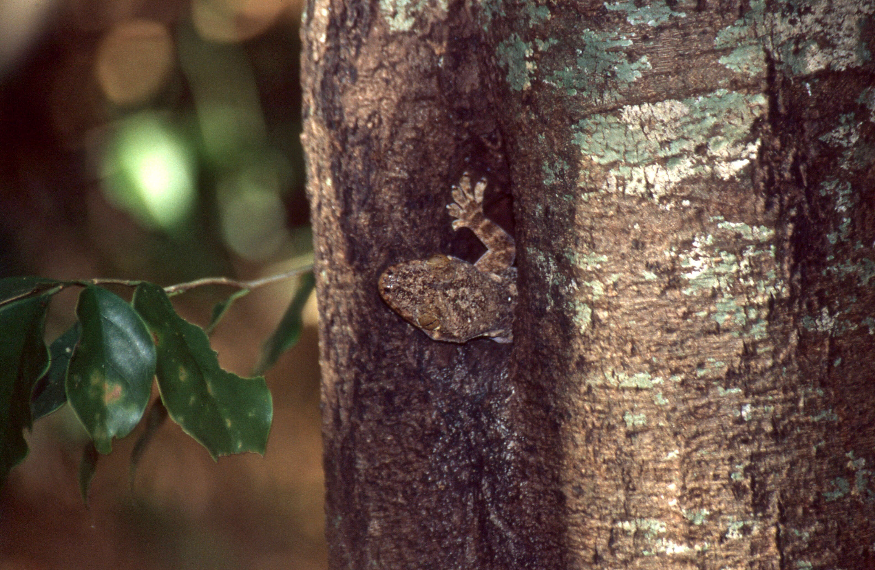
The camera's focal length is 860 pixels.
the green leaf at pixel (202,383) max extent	5.1 cm
